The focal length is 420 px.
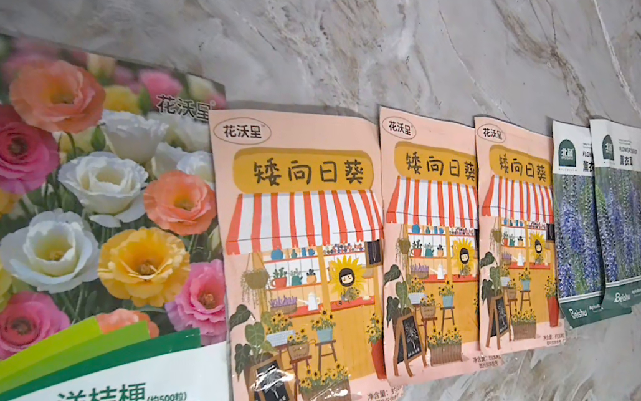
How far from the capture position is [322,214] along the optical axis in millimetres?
253

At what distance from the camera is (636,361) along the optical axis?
39.1cm

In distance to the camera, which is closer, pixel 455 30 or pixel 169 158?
pixel 169 158

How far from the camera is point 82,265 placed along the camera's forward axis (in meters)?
0.20

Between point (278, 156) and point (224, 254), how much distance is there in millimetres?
59

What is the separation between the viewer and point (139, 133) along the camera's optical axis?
0.22 meters

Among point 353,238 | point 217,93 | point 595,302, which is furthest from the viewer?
point 595,302

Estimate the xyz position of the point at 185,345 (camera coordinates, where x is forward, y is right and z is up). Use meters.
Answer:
(0.212, -0.066, -0.069)

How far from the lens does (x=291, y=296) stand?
239 millimetres

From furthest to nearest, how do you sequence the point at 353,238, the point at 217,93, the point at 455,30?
the point at 455,30 > the point at 353,238 > the point at 217,93

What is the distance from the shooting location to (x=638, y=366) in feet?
1.29

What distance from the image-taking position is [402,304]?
26.9cm

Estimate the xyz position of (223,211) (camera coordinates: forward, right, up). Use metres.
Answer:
(0.228, -0.049, -0.007)

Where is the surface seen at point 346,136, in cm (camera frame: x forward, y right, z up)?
(26.5, 1.8, 3.5)

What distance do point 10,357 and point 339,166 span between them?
0.18 meters

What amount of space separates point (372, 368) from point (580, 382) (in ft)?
0.77

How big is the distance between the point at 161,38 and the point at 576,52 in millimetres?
366

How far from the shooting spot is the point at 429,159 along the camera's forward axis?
11.73 inches

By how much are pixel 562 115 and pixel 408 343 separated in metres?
0.25

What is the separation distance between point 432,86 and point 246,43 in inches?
5.32

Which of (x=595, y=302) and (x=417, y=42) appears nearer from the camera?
(x=417, y=42)

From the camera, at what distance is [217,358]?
218 millimetres

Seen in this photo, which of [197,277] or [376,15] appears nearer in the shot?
[197,277]
